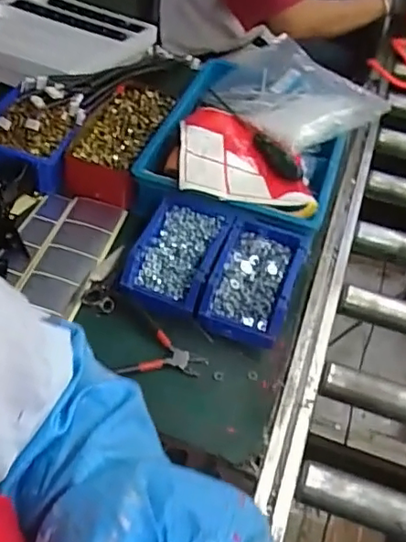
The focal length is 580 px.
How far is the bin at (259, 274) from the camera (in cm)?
77.4
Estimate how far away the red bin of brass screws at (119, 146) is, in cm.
94.2
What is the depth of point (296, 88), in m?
0.969
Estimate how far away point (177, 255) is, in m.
0.751
